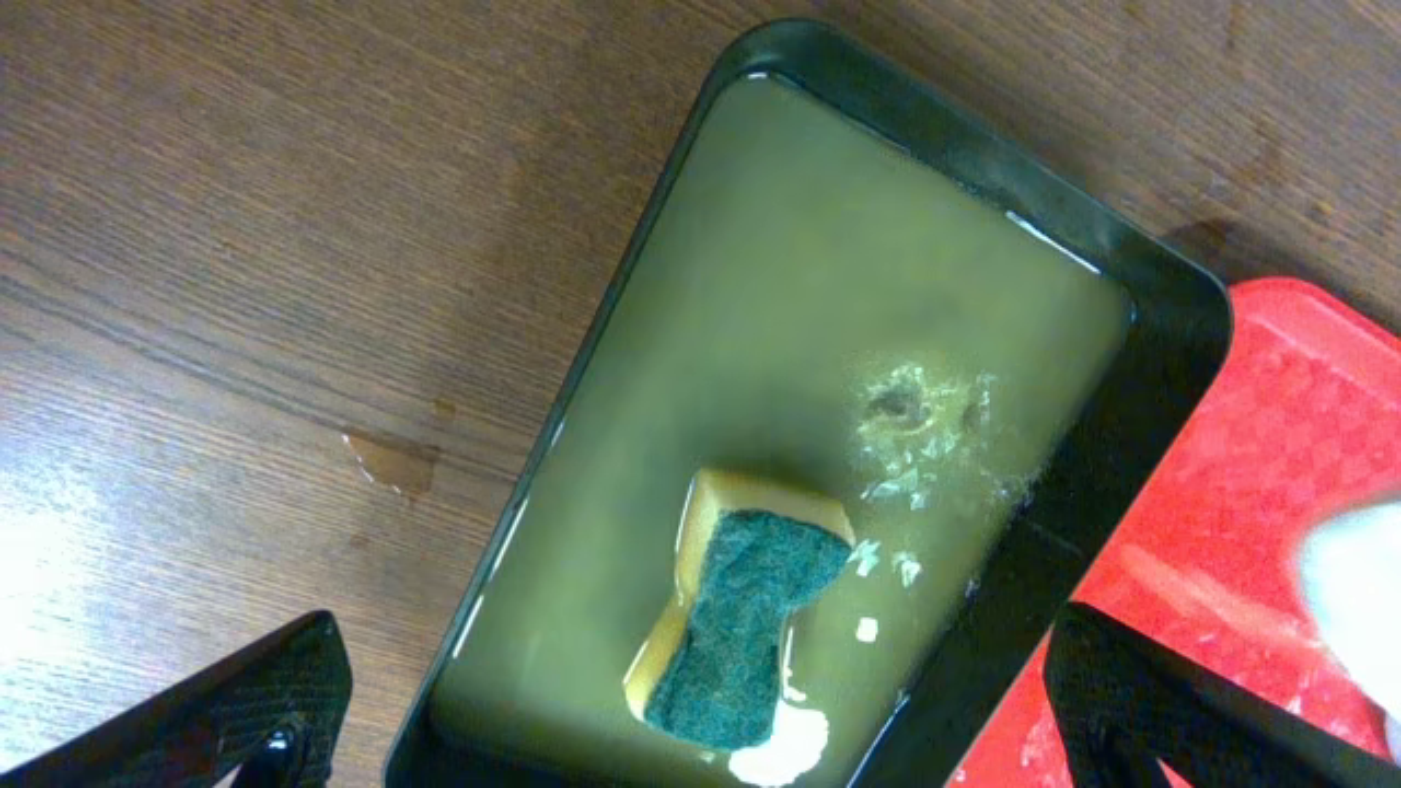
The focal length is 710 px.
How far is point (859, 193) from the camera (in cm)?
23.1
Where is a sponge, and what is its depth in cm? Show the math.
Pixel: (767, 539)
Opposite edges: (694, 743), (782, 486)
Size in pixels = sqrt((782 - 694)^2 + (743 - 486)^2) = 272 px
Real size ≈ 9.4 cm
Depth = focal length * real size / size in pixels = 710 * 9.4 / 272 = 24.5 cm
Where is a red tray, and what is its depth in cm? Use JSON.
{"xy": [1286, 449], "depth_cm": 29.1}
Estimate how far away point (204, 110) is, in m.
0.200
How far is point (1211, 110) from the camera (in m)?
0.248
